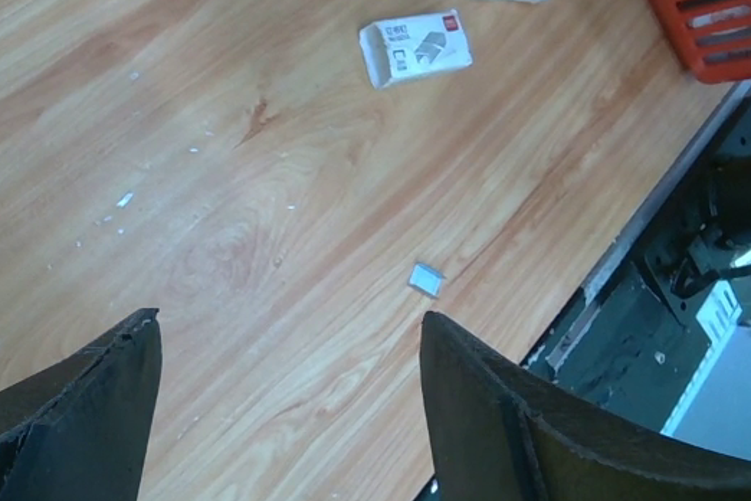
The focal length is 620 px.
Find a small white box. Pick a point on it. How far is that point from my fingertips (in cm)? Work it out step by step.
Where the fingertips would meet: at (288, 322), depth ≈ 14.9 cm
Small white box: at (416, 48), depth ≈ 31.5 cm
Forward = object depth − fingertip depth = 31.5 − 14.9 = 16.6 cm
Right of the fingertips ≈ 6.3 cm
Down from the fingertips ≈ -11.9 cm
Straight-line distance = √(forward² + right² + down²) = √(16.6² + 6.3² + (-11.9)²) = 21.4 cm
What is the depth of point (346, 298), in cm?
31.1
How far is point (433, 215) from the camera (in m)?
0.339
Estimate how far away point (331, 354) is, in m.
0.306
